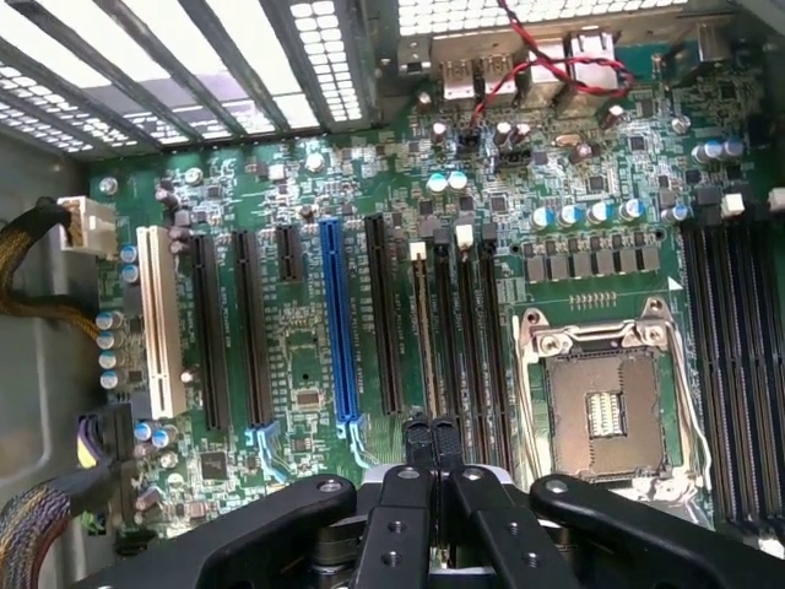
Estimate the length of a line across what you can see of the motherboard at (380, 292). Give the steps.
Actual size ≈ 27.3 cm
Endpoints: (101, 306), (686, 277)
Apparent size = √((686 - 101)² + (306 - 277)²) = 586 px
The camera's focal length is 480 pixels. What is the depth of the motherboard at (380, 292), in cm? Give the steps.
Depth = focal length × actual size / apparent size = 480 × 27.3 / 586 = 22.4 cm
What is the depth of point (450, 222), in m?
0.224
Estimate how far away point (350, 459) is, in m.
0.223
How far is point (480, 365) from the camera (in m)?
0.218
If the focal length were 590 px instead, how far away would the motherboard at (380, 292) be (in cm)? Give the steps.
Depth = focal length × actual size / apparent size = 590 × 27.3 / 586 = 27.5 cm
